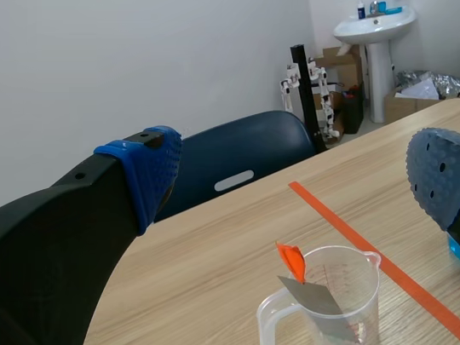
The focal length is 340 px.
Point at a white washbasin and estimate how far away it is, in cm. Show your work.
Position in the image: (380, 29)
Edge pixels: (334, 35), (414, 20)
Size in pixels = sqrt((414 - 334)**2 + (35 - 20)**2) = 81 px
True size ~ 50.5 cm
Distance = focal length * true size / size in pixels = 340 * 50.5 / 81 = 212.0 cm
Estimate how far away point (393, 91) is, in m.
2.419
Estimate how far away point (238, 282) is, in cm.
48.1
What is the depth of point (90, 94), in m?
1.064
